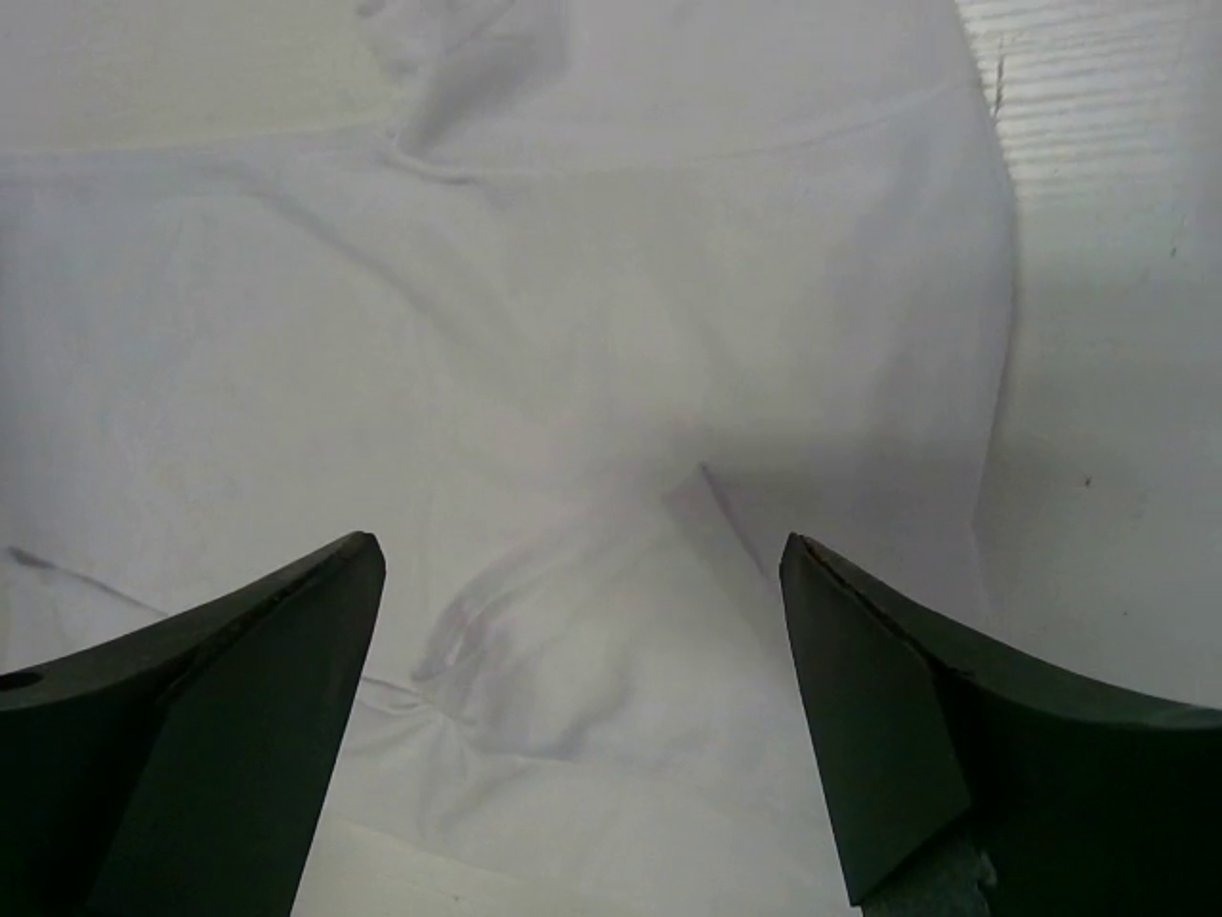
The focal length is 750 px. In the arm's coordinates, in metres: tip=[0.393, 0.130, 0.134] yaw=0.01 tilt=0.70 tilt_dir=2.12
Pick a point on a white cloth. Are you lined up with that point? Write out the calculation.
White cloth: at (652, 306)
Where the gripper would land, going straight down: (736, 422)
Offset right in the image ≈ -0.032 m
Offset up in the image ≈ 0.037 m
Image right, in the arm's axes = (cos(yaw), sin(yaw)) = (cos(0.01), sin(0.01)) = (1.000, 0.010)
Image up, in the arm's axes = (-sin(yaw), cos(yaw)) = (-0.010, 1.000)
Move = offset right * image right + offset up * image up = -0.032 * (1.000, 0.010) + 0.037 * (-0.010, 1.000) = (-0.032, 0.037) m
Target = tip + move = (0.393, 0.130) + (-0.032, 0.037) = (0.361, 0.167) m
Length of the move = sqrt((-0.032)^2 + 0.037^2) = 0.049 m
Lined up (within 0.02 m)? 0.049 >= 0.02, so no
